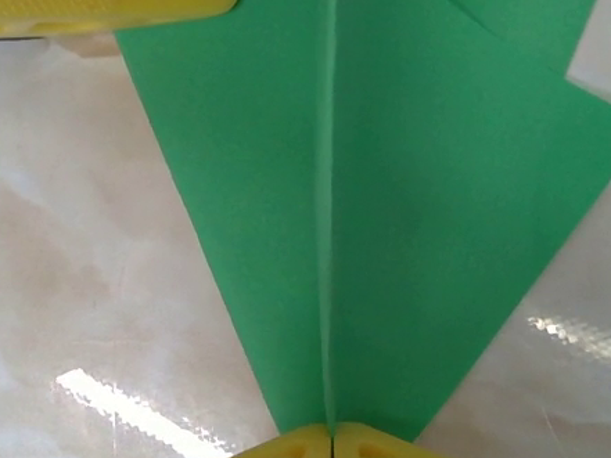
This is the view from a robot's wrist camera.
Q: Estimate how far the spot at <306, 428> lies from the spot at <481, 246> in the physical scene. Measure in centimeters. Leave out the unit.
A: 4
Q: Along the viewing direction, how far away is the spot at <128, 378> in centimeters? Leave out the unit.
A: 10
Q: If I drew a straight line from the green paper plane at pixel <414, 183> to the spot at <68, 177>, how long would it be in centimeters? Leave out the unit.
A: 6
